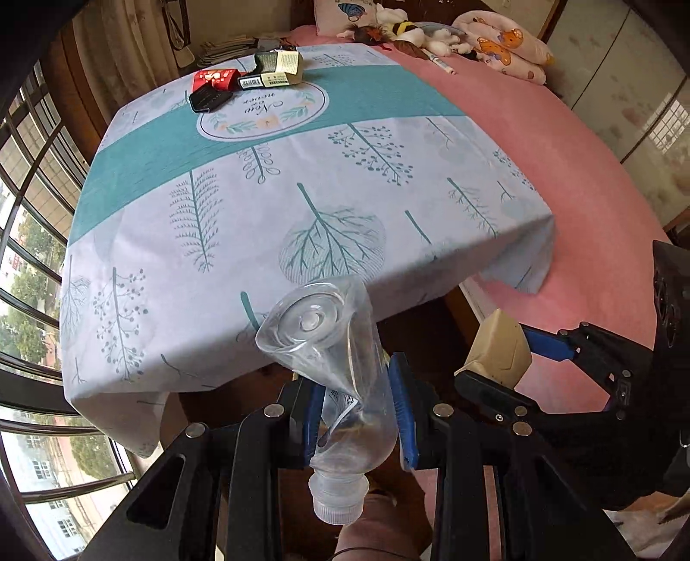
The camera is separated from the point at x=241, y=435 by 6.4 cm.
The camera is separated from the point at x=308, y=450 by 6.9 cm.
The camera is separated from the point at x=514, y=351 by 14.8 cm.
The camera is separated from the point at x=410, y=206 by 25.6 cm.
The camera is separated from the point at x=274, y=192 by 24.5 cm.
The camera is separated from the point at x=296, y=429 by 7.3 cm.
